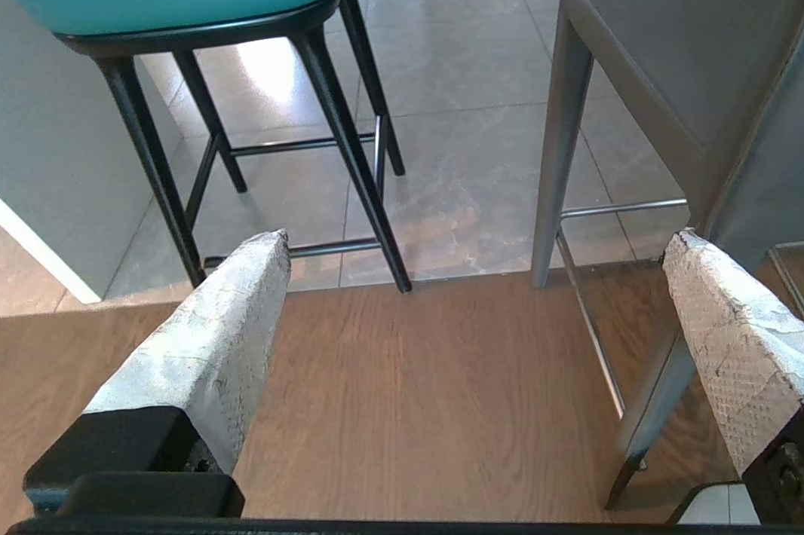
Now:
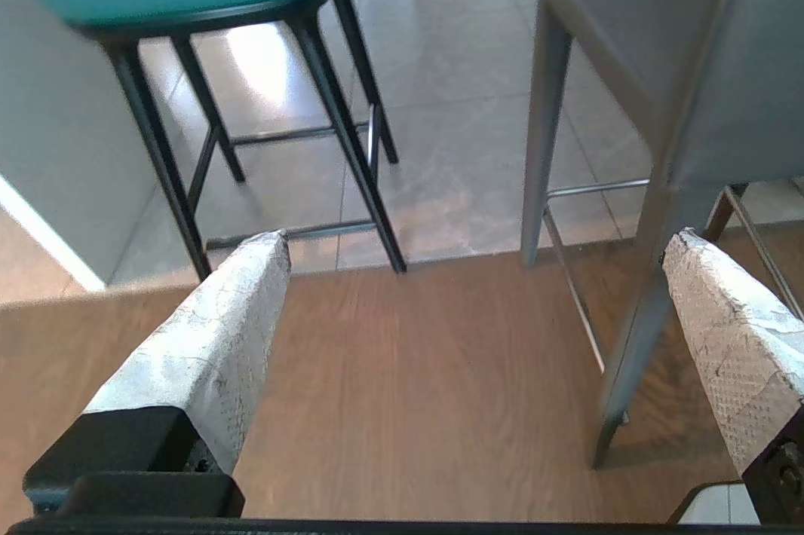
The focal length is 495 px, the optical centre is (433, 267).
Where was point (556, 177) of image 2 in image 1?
[570, 194]
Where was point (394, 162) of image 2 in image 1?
[400, 174]
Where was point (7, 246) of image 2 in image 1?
[1, 255]
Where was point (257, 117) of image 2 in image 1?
[260, 123]
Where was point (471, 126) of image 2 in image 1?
[481, 137]
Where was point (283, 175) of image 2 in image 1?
[286, 185]
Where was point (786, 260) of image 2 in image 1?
out of view
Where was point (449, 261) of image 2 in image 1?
[456, 280]
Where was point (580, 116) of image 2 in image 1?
[593, 128]
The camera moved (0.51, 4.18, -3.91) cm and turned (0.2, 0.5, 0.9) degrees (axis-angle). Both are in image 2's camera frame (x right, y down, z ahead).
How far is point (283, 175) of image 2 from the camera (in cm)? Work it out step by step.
Same point in image 1: (286, 185)
Lens distortion: small
Without the rotation = (286, 185) rotated by (-0.2, -0.5, -0.9) degrees = (280, 189)
Disparity in y = 189 - 175 = 14 px
Pixels from centre = 189 - 267 = -78 px
Depth = (focal length · move down - pixels from centre · move ahead) / disparity = (495 · 4.18 - (-78) · (-3.91)) / 14 = (2069.1 - 304.98) / 14 = 1764.12 / 14 = 126.0 cm
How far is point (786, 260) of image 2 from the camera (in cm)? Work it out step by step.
Same point in image 1: out of view, so can't triangulate
Depth by eye ≈ 96.5 cm
